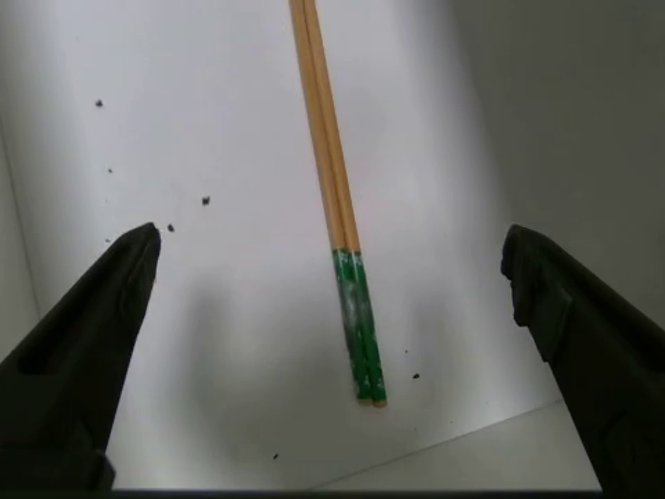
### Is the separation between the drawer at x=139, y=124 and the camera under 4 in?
nope

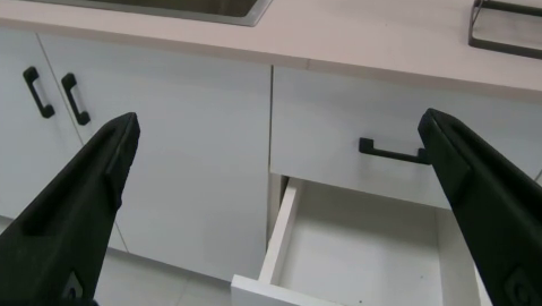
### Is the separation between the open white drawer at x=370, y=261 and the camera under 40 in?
yep

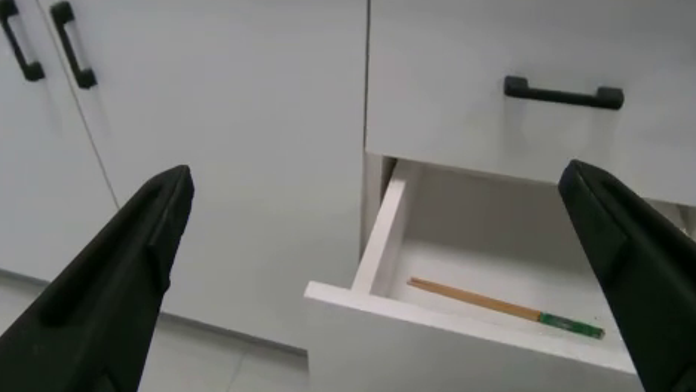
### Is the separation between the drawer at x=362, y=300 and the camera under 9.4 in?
nope

